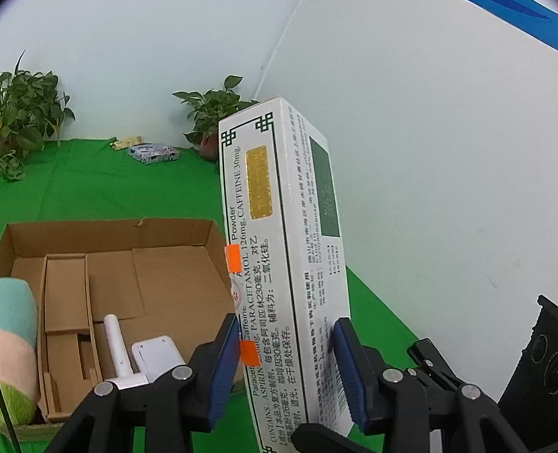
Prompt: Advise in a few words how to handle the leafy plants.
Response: Lift by the pot, not leaves.

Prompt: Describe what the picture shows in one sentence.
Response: A black gripper holds a tall, patterned white box over a green surface, with a brown compartmented organizer and leafy plants nearby against a pale wall.

Prompt: farther from camera: pixel (x=227, y=166) than the green desk at (x=110, y=193)? Yes or no?
Response: no

Prompt: Tell me the distance from the viewpoint to pixel (x=314, y=247).
Response: 11.0 centimetres

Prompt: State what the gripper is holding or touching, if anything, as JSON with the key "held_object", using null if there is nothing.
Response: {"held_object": "tall white box with a black pattern"}

